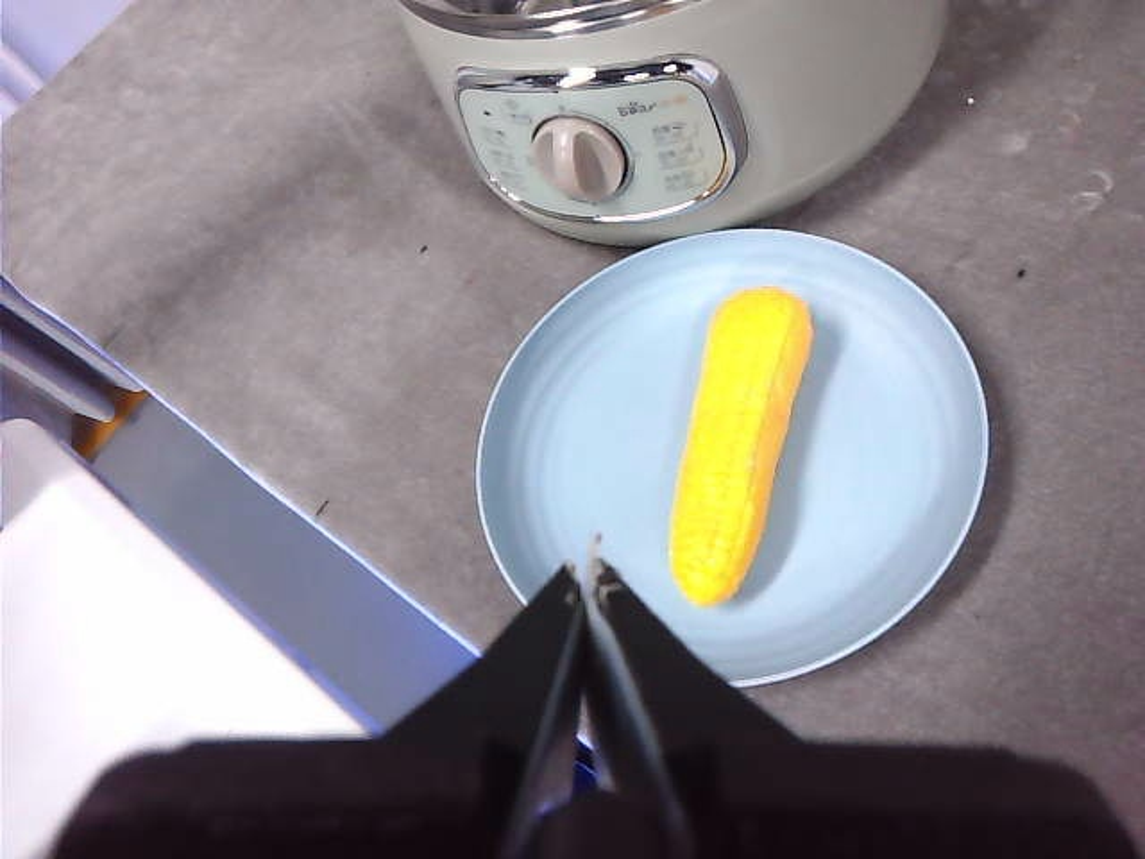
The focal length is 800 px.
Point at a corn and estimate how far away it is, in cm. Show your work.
Pixel: (757, 348)
Edges: (703, 603), (769, 287)
Size in pixels = sqrt((769 - 703)^2 + (603 - 287)^2) = 323 px
Real size ≈ 12.8 cm
Depth = focal length * real size / size in pixels = 800 * 12.8 / 323 = 31.7 cm
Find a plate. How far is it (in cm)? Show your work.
Pixel: (881, 475)
Edges: (513, 356), (965, 532)
Size in pixels = sqrt((965 - 513)^2 + (532 - 356)^2) = 485 px
Real size ≈ 19.8 cm
Depth = focal length * real size / size in pixels = 800 * 19.8 / 485 = 32.7 cm
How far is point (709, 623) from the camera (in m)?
0.30
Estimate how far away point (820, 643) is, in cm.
27.9
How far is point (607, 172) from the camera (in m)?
0.33
